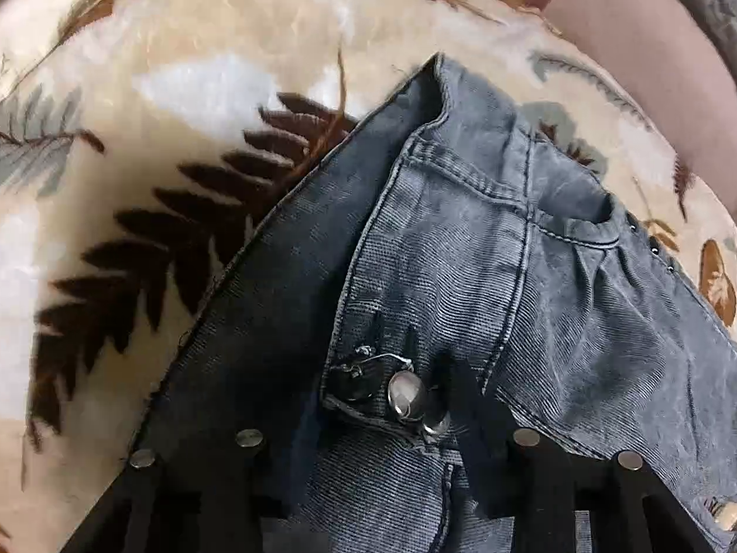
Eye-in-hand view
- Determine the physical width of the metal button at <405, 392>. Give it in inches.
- 0.5 in
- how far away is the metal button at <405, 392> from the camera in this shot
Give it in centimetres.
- 10.5 cm
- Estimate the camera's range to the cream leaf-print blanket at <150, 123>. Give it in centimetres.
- 9.1 cm
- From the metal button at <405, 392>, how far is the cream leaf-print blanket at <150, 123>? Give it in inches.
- 4.7 in
